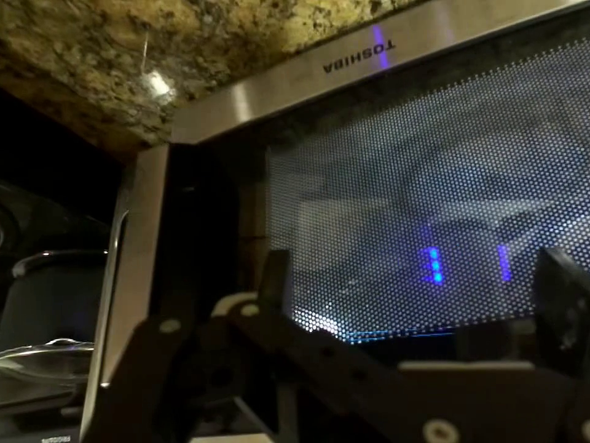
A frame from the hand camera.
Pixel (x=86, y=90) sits 37 cm from the camera.
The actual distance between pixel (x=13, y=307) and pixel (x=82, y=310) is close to 8 cm.
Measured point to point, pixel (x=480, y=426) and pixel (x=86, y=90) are 38 cm apart.
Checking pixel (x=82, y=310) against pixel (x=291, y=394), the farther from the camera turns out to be pixel (x=82, y=310).
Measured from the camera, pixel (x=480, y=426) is 8 cm away.
